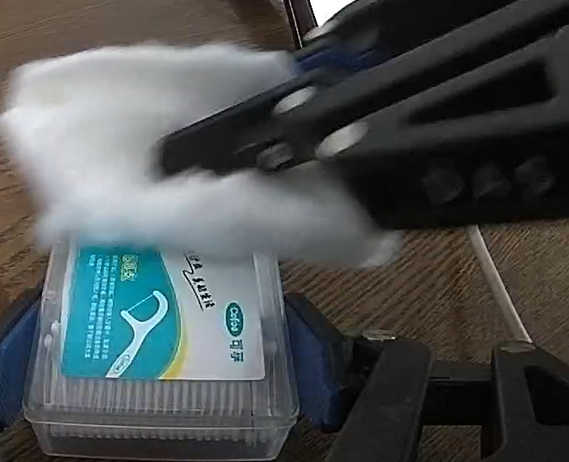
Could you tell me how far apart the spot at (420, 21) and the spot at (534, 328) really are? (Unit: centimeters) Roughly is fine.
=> approximately 10 centimeters
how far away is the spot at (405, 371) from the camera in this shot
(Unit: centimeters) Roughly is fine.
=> approximately 9 centimeters
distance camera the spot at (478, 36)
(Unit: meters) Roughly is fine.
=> approximately 0.10 meters
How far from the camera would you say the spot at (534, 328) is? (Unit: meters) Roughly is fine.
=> approximately 0.18 meters
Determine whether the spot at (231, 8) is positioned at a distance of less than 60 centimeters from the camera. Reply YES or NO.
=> YES
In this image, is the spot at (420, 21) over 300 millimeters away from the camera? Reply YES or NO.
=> NO
